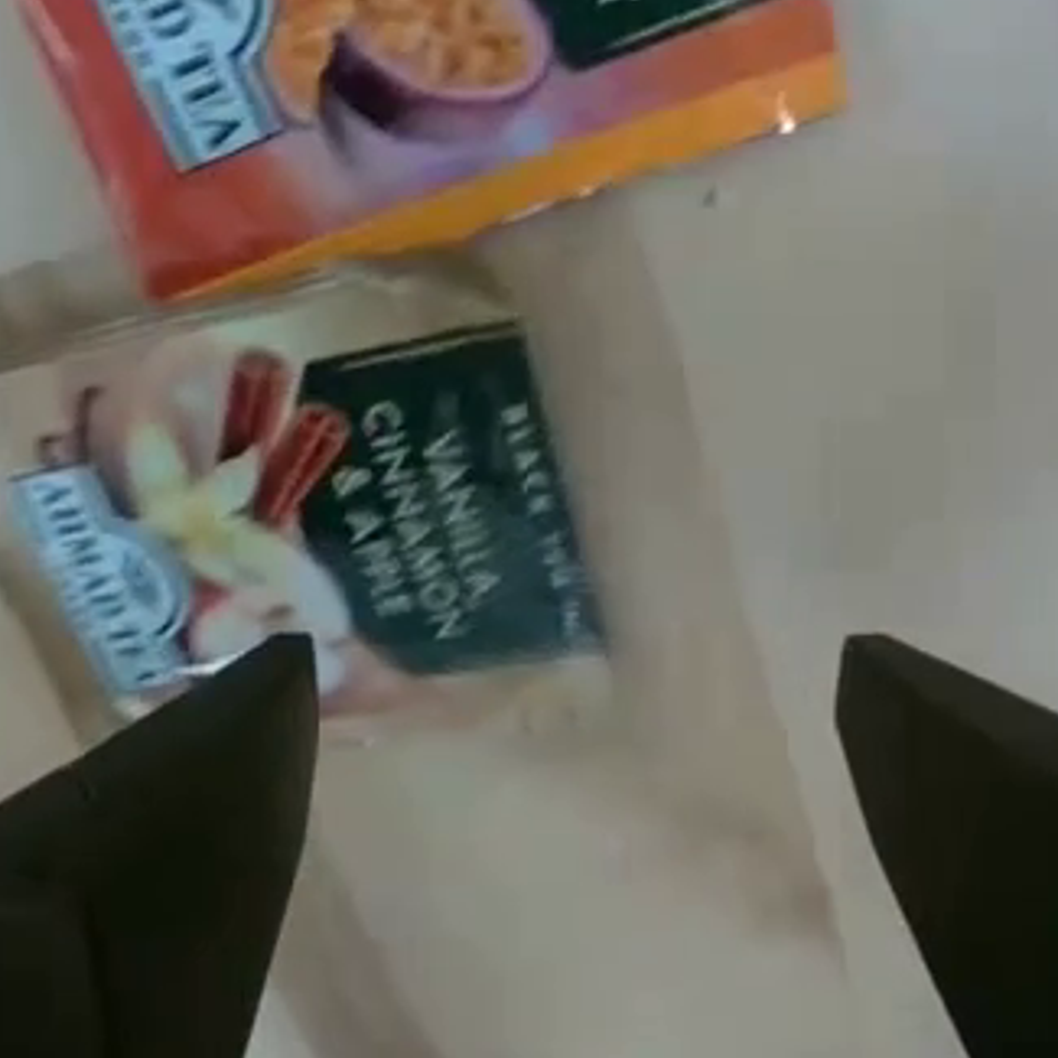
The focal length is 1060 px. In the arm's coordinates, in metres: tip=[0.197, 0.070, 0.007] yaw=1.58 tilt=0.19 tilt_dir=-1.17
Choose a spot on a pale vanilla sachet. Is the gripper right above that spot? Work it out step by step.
Pale vanilla sachet: at (275, 532)
Where the gripper would land: (597, 558)
Gap right in the image ≈ -0.041 m
Gap up in the image ≈ 0.000 m
Image right, in the arm's axes = (cos(yaw), sin(yaw)) = (cos(1.58), sin(1.58)) = (-0.009, 1.000)
Image up, in the arm's axes = (-sin(yaw), cos(yaw)) = (-1.000, -0.009)
Move = gap right * image right + gap up * image up = -0.041 * (-0.009, 1.000) + 0.000 * (-1.000, -0.009) = (0.000, -0.041) m
New position = tip + move = (0.197, 0.070) + (0.000, -0.041) = (0.197, 0.029) m
Length of the move = sqrt(0.000^2 + (-0.041)^2) = 0.041 m
Lined up (within 0.02 m)? 0.041 >= 0.02, so no
